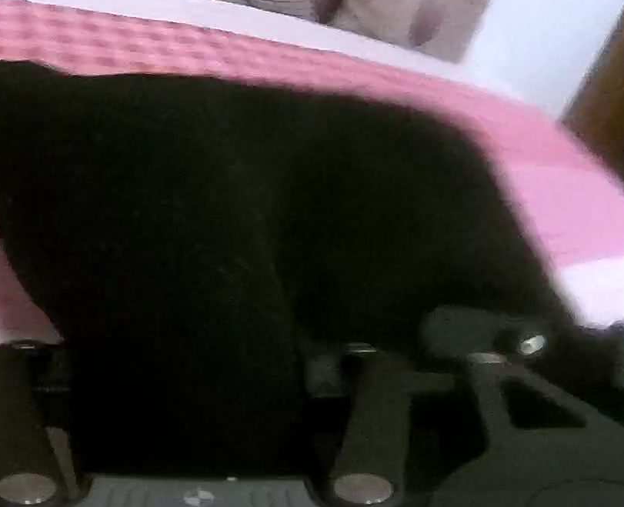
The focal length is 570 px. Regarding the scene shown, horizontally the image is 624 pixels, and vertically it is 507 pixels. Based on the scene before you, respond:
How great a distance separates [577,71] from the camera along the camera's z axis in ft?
3.270

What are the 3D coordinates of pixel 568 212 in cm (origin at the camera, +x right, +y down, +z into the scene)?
(21.3, -2.7, 44.0)

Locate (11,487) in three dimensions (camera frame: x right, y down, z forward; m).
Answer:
(-0.034, 0.030, 0.059)

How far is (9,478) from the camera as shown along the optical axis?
2.37 inches

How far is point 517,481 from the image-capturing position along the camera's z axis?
6.6cm

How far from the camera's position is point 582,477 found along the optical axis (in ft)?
0.216

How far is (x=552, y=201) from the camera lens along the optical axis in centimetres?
44.3

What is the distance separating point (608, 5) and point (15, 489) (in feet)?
3.801

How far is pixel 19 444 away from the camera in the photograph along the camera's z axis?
0.222ft

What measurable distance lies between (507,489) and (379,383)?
0.035 meters

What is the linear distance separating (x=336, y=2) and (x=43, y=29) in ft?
1.296

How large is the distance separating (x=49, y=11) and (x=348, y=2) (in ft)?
1.244

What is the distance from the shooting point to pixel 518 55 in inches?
34.08

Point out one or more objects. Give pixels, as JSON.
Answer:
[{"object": "small black garment", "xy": [235, 196]}]

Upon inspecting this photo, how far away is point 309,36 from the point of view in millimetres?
515
